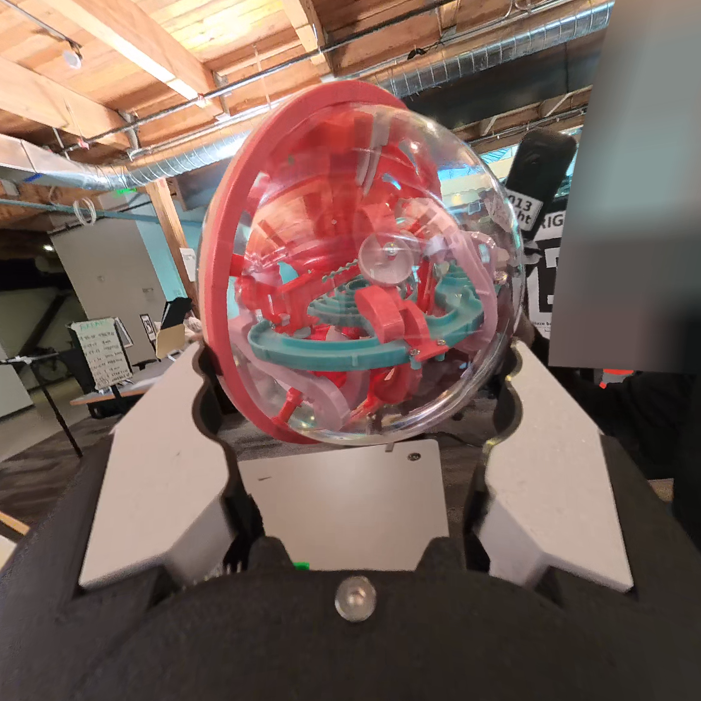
The surface at (x=453, y=533) has a depth from the camera of 1.2 metres.
Of the surface at (x=586, y=42) and the surface at (x=194, y=257), the one in front from the camera's view is the surface at (x=586, y=42).
The surface at (x=271, y=6) is at a depth of 3.1 metres.
For the surface at (x=345, y=238) versus the surface at (x=238, y=433), closer to the camera is the surface at (x=345, y=238).
The direct distance between the surface at (x=194, y=257) and the surface at (x=669, y=673) works out to 5.3 metres.
